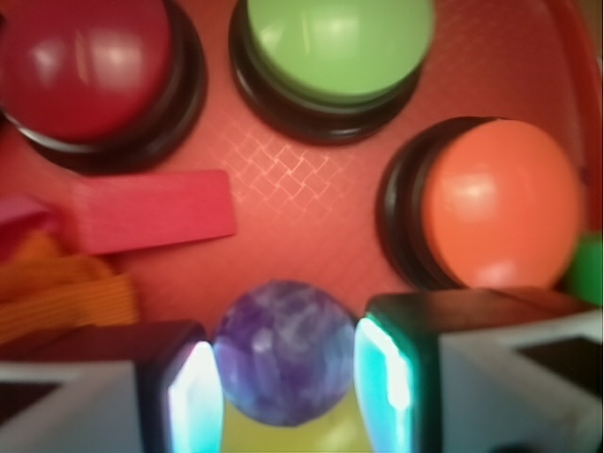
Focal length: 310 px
The distance from the camera to the surface at column 546, row 142 is 0.117 m.
The estimated depth of the surface at column 378, row 181 from the camera is 0.144 m.
From the lens, the surface at column 326, row 273 is about 0.142 m away.
Measured from the camera, the surface at column 341, row 298 is 0.143 m away.
Measured from the camera, the surface at column 462, row 226 is 0.115 m away.
Measured in 3D, the distance from the surface at column 462, row 226 to the surface at column 126, row 248 is 0.128 m.
